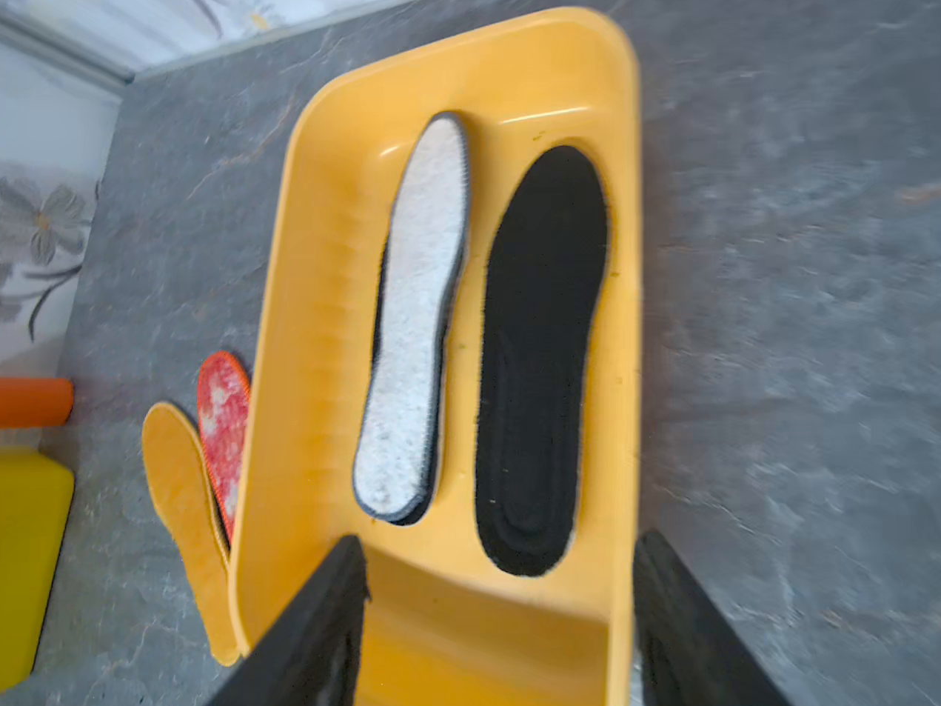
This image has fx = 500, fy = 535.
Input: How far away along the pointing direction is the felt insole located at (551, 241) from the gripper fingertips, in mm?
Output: 224
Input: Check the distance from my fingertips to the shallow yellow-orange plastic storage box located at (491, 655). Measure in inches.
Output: 9.5
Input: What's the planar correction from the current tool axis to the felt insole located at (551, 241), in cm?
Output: 3.6 right, 2.8 down
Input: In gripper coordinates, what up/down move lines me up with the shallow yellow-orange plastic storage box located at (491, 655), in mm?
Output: 218 down
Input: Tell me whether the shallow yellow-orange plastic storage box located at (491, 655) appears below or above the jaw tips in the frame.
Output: below
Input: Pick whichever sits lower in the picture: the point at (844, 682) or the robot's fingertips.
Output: the point at (844, 682)
